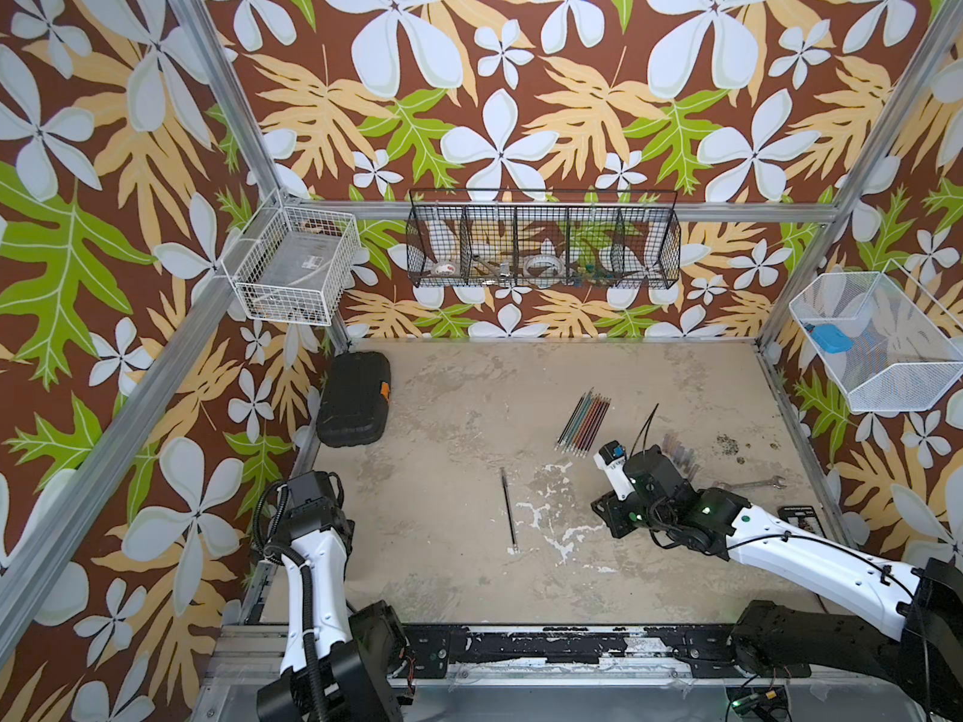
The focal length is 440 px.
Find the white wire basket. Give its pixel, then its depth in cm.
(283, 281), 83.0 cm
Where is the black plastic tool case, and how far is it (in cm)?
(354, 402), 101.9 cm
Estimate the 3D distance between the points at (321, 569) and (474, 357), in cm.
74.9
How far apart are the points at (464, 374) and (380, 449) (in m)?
0.285
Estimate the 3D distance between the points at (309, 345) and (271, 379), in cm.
18.7
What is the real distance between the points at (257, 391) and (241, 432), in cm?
9.2
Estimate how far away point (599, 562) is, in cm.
85.8
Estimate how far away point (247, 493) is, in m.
0.857
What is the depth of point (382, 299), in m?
1.161
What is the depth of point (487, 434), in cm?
104.5
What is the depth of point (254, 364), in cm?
88.1
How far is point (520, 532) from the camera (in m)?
0.896
